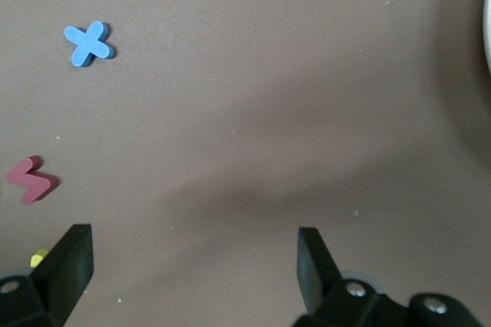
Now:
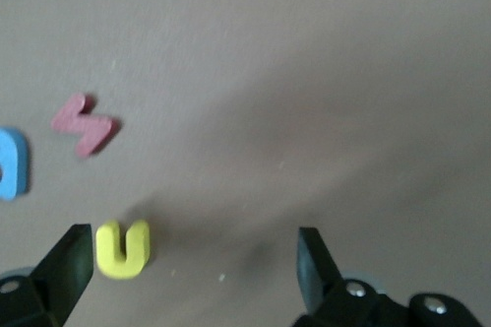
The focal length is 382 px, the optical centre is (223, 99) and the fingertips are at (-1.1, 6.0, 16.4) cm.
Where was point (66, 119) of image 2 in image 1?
[17, 174]
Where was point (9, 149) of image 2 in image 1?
out of view
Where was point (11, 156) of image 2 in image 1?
out of view
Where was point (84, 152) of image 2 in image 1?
[29, 198]
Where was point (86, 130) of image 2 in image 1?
[31, 184]
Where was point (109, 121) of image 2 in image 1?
[50, 179]
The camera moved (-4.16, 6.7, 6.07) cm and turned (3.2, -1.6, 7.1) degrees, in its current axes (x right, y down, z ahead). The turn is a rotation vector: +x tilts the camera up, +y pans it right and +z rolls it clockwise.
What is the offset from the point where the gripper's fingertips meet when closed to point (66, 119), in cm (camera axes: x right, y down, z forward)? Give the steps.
Same point in image 1: (17, 174)
Lens distortion: small
Corrected for the turn = (17, 174) rotated by (-3.2, 1.6, -7.1) degrees = (40, 220)
Disparity in y = 220 − 119 = 101 px
Pixels from centre = 220 − 99 = 121 px
Depth = (focal length × move down − pixels from centre × move ahead) ÷ disparity = (382 × 6.7 − 121 × 6.07) ÷ 101 = (2559.4 − 734.47) ÷ 101 = 1824.93 ÷ 101 = 18.1 cm
Right of the camera = (x − centre x) × depth ÷ focal length = (66 − 223) × 18.1 ÷ 382 = -7.4 cm
Down from the camera = (y − centre y) × depth ÷ focal length = (119 − 99) × 18.1 ÷ 382 = 0.9 cm
Offset = (right, down, depth) − fingertips = (-7.4, 0.9, 18.1) − (-1.1, 6.0, 16.4) = (-6.3, -5.1, 1.7) cm
If I closed now, would that point be between the fingertips? no
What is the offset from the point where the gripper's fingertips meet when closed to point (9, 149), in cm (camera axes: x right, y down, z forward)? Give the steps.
Same point in image 1: out of view, so can't triangulate
Estimated depth ≈ 17.9 cm
Right of the camera = (x − centre x) × depth ÷ focal length = (9 − 223) × 17.9 ÷ 382 = -10.0 cm
Down from the camera = (y − centre y) × depth ÷ focal length = (149 − 99) × 17.9 ÷ 382 = 2.3 cm
Offset = (right, down, depth) − fingertips = (-10.0, 2.3, 17.9) − (-1.1, 6.0, 16.4) = (-8.9, -3.7, 1.5) cm
If I closed now, would that point be between the fingertips? no
